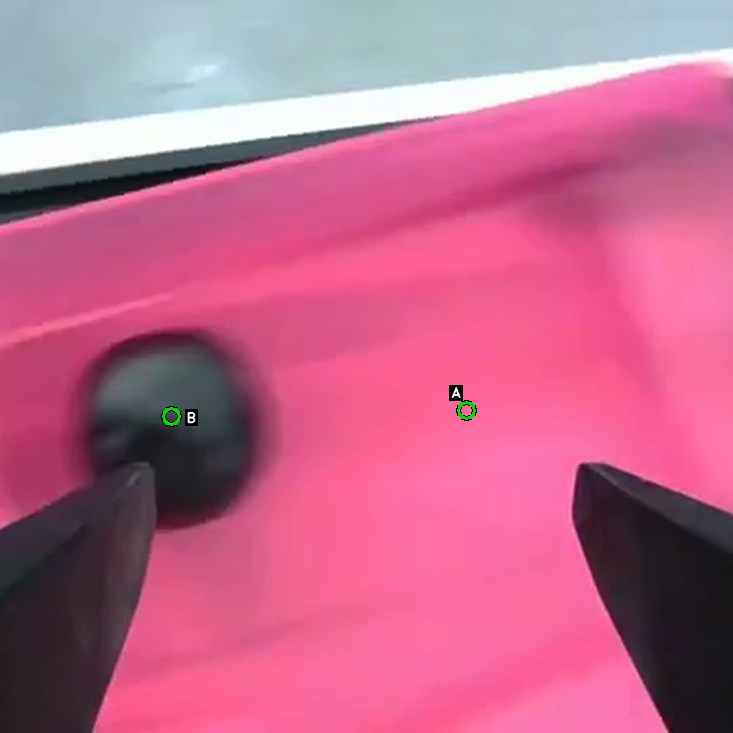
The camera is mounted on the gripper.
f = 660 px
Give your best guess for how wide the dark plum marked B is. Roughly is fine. 4 centimeters
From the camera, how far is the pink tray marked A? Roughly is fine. 23 centimeters
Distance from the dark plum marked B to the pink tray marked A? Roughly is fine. 11 centimeters
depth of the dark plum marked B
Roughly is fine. 16 centimeters
